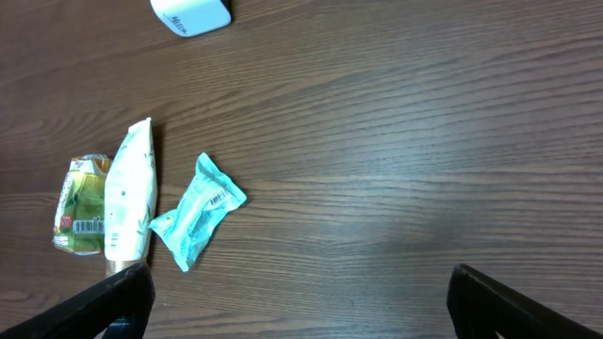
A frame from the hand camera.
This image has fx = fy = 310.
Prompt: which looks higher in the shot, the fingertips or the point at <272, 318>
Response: The fingertips are higher in the shot.

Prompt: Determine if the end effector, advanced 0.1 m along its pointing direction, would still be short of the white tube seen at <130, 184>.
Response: yes

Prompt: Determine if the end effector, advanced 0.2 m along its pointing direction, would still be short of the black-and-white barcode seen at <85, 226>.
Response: yes

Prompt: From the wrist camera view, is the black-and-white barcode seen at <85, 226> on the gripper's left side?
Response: yes

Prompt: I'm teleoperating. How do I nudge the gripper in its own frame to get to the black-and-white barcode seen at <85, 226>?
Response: You'd move 0.289 m to the left, 0.170 m down and 0.264 m forward.

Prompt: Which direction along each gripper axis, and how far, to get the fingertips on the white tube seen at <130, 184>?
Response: The hand-frame displacement from the fingertips to the white tube seen at <130, 184> is 0.224 m to the left, 0.114 m down and 0.282 m forward.

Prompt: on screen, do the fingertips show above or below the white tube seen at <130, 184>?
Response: In the picture, the fingertips are below the white tube seen at <130, 184>.

